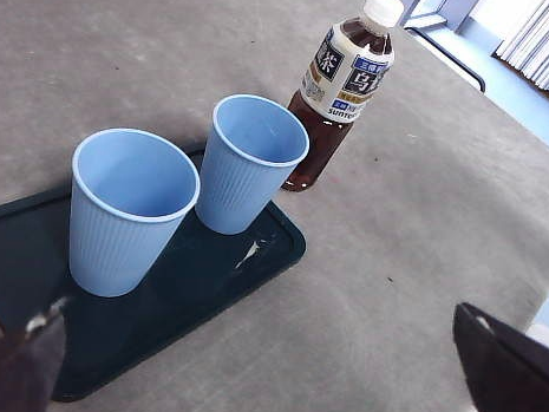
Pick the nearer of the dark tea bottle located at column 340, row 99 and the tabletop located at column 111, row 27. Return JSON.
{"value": "dark tea bottle"}
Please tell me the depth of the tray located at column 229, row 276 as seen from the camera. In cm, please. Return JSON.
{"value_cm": 46.2}
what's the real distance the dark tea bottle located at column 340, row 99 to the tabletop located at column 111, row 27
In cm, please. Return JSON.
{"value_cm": 32.0}
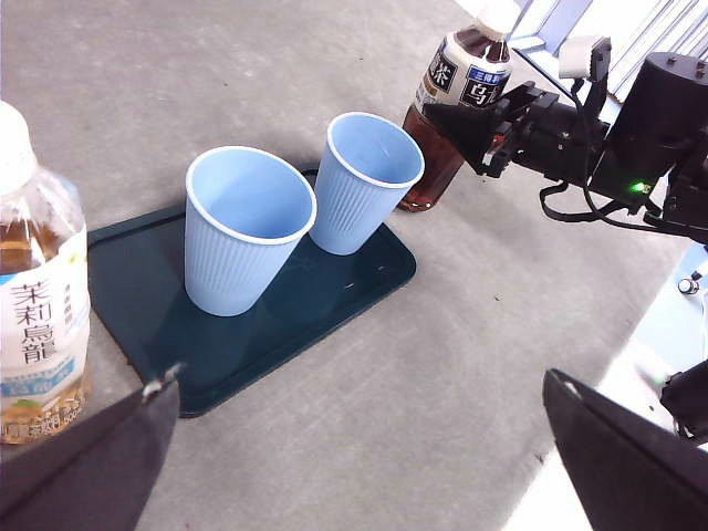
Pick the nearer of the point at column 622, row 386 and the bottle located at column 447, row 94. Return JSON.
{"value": "bottle located at column 447, row 94"}
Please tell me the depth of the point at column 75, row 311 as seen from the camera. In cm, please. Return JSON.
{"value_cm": 22.1}
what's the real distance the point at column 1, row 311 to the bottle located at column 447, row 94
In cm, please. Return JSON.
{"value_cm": 36.6}
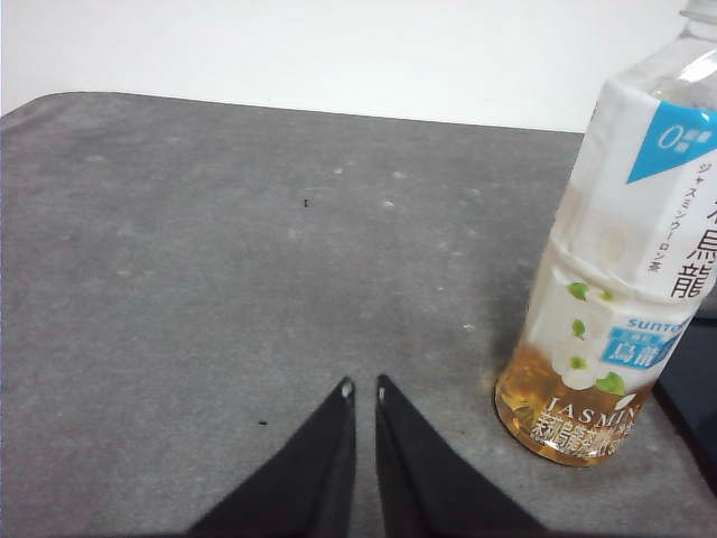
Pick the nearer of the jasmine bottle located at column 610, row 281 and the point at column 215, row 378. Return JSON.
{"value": "jasmine bottle located at column 610, row 281"}
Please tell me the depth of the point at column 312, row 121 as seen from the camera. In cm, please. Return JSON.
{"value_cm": 64.6}
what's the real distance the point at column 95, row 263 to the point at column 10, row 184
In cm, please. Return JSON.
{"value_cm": 15.9}
